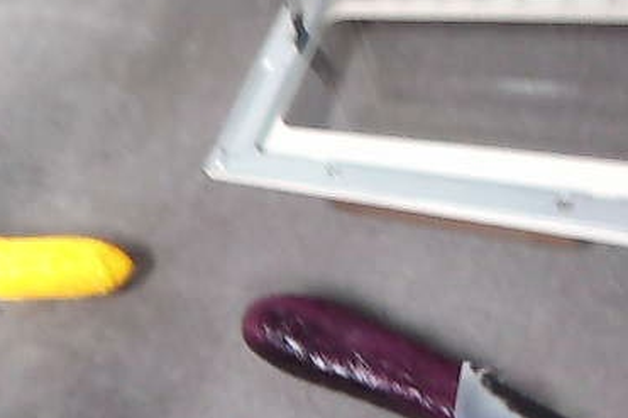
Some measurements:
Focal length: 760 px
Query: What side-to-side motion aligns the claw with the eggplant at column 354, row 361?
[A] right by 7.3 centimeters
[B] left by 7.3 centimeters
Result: [A] right by 7.3 centimeters
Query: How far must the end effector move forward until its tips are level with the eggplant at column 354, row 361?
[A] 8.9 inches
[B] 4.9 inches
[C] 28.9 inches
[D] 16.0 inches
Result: [A] 8.9 inches
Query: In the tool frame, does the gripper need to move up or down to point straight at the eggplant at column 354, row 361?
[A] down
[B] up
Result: [A] down
